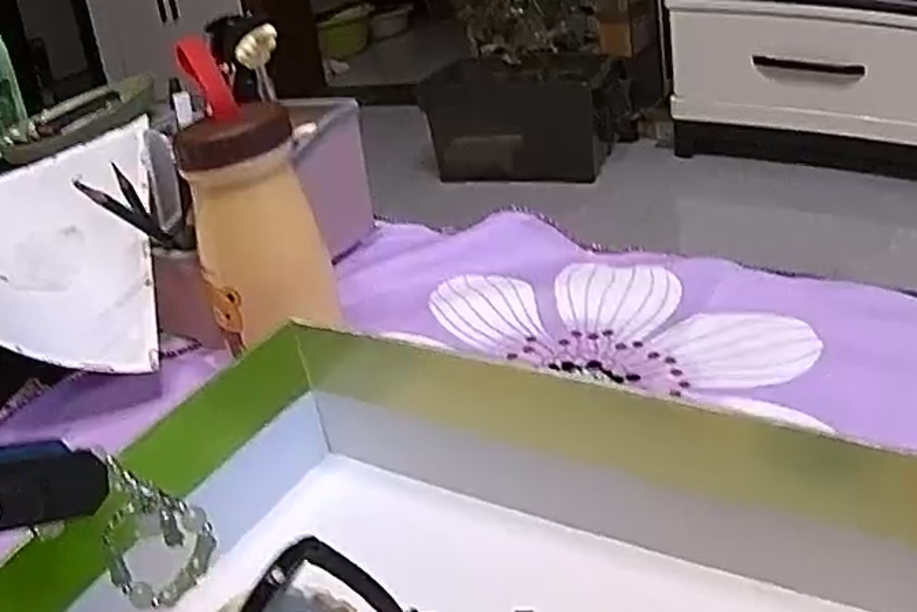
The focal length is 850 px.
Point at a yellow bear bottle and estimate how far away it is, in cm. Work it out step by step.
Position in the image: (252, 235)
Edge pixels: (197, 243), (312, 209)
Apparent size = √((312 − 197)² + (243 − 209)²) = 120 px
Actual size ≈ 6.2 cm
Distance from the camera = focal length × actual size ÷ apparent size = 850 × 6.2 ÷ 120 = 43.9 cm
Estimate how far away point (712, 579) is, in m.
0.29
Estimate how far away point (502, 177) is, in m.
1.82
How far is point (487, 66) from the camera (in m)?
1.80
